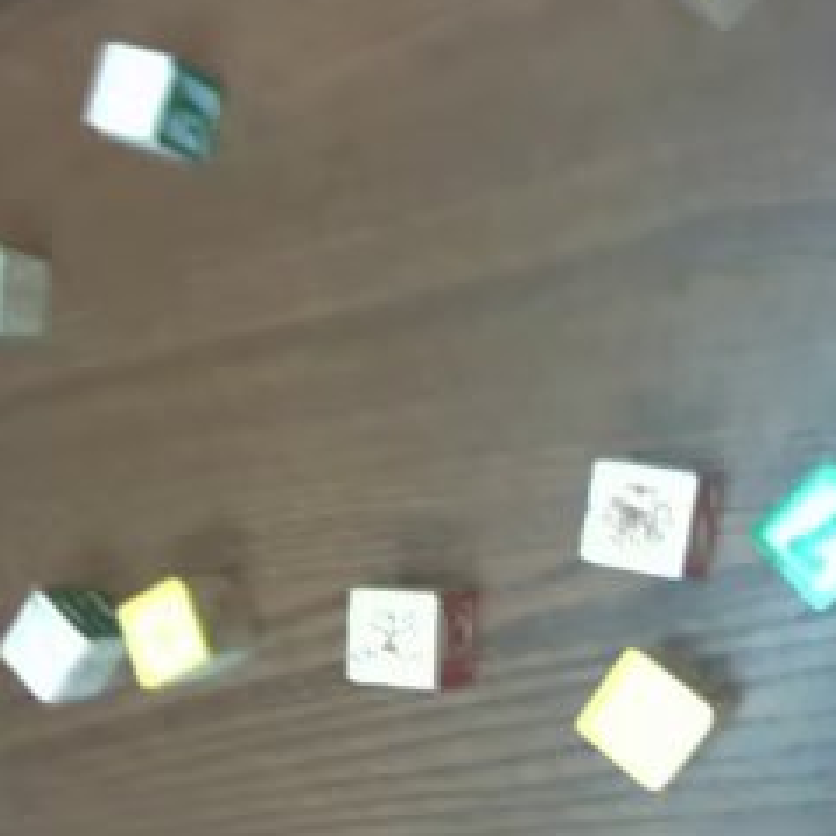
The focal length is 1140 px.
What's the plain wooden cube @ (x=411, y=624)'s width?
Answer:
40 mm.
